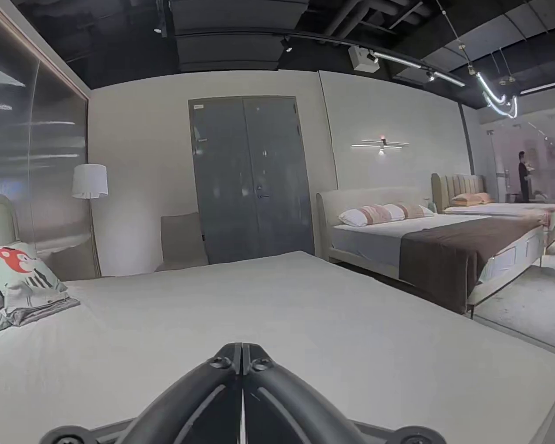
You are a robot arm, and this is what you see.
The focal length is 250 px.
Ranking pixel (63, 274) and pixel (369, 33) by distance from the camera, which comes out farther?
pixel (369, 33)

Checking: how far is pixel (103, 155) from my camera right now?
254 centimetres

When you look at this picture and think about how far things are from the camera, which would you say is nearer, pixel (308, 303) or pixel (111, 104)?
pixel (308, 303)

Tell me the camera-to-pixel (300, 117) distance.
324 centimetres

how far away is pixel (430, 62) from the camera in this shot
303 centimetres

